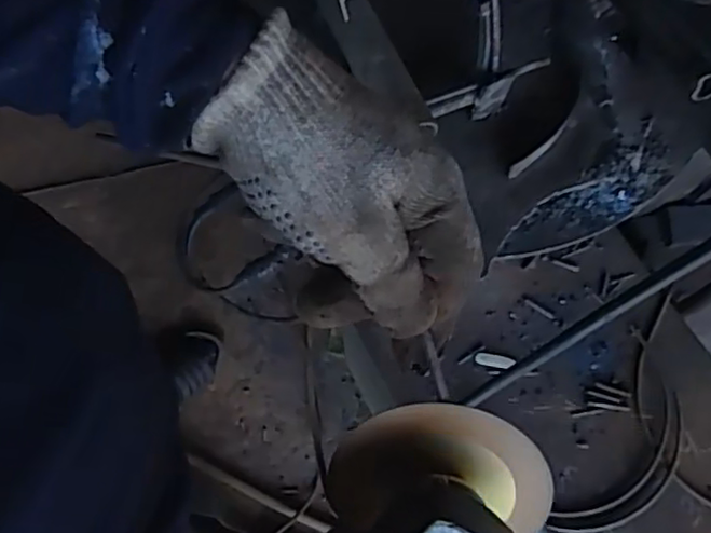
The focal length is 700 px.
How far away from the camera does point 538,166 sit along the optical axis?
0.49m

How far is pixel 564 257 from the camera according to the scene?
80.8 centimetres

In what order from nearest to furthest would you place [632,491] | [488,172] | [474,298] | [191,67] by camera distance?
1. [191,67]
2. [488,172]
3. [632,491]
4. [474,298]

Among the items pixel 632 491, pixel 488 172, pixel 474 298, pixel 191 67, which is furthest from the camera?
pixel 474 298

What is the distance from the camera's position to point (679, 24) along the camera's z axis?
0.57 m

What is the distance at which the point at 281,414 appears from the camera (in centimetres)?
124.1

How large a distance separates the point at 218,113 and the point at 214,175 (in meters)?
1.10

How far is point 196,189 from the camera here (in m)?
1.33

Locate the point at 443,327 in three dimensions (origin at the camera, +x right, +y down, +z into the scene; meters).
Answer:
(0.037, 0.025, 0.300)

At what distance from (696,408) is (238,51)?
672 millimetres

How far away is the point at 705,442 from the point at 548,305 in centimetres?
20.2

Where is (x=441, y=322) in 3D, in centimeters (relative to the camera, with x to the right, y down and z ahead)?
(3.6, 2.3, 29.8)

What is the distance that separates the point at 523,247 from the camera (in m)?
0.49

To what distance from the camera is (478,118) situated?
1.630 ft

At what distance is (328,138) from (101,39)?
9.3 centimetres

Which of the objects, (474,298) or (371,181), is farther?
(474,298)

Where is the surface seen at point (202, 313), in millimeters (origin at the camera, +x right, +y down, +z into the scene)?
(-286, 85, 1293)

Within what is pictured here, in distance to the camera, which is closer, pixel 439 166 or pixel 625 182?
pixel 439 166

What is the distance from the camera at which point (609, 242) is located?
811 millimetres

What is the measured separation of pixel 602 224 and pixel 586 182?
3.6 cm

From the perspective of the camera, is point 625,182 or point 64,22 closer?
point 64,22

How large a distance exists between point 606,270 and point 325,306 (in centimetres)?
59.5

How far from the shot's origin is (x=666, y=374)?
0.76m
